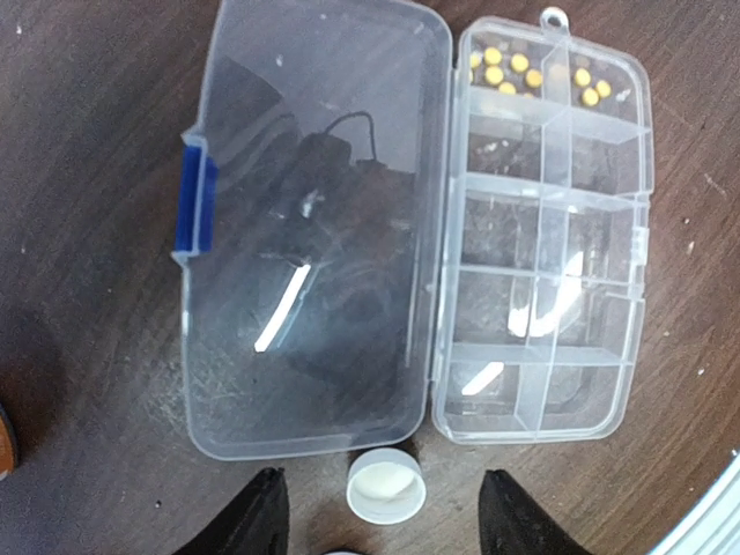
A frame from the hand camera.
From the gripper's fingertips, is the blue rectangular latch farther than 100 mm away in a straight line?
[1] Yes [2] No
2

To get the lid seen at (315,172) over to the blue rectangular latch, would it have to go right or left in the image?
[1] right [2] left
2

Quick check: if the gripper pushes 30 mm straight ahead, do the fingertips stop short of the lid?
[1] Yes [2] No
1

